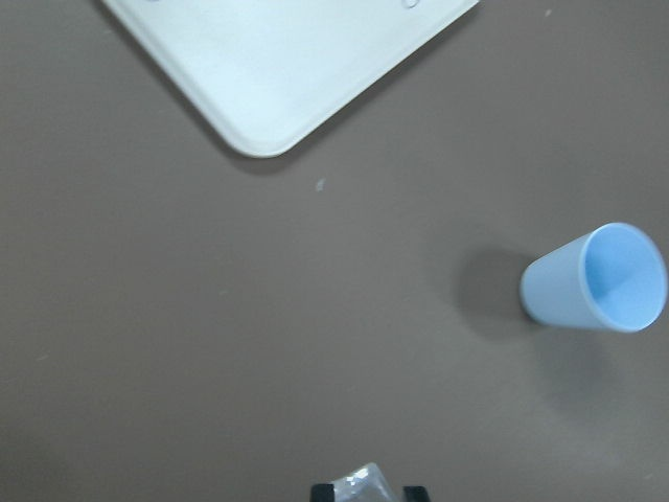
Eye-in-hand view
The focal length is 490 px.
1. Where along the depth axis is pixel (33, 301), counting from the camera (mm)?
315 mm.
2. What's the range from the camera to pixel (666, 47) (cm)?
53.4 cm.
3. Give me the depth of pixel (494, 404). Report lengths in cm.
38.9 cm.
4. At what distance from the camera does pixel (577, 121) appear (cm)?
47.6 cm.
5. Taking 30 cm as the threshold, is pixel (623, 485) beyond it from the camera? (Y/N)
Y.
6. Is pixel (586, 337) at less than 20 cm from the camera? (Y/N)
N.
